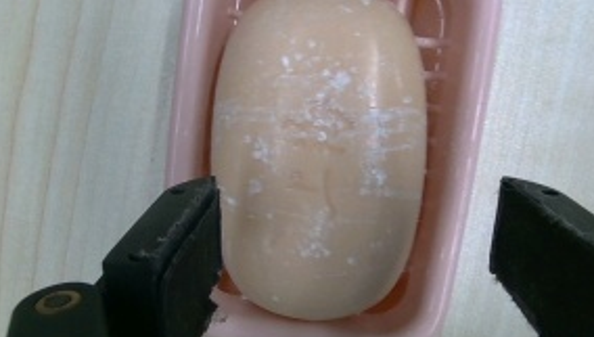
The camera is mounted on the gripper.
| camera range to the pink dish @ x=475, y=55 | 121 mm. |
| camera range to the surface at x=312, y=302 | 121 mm. |
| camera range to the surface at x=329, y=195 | 114 mm. |
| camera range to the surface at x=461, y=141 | 123 mm. |
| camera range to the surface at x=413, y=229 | 121 mm. |
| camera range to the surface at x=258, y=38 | 118 mm. |
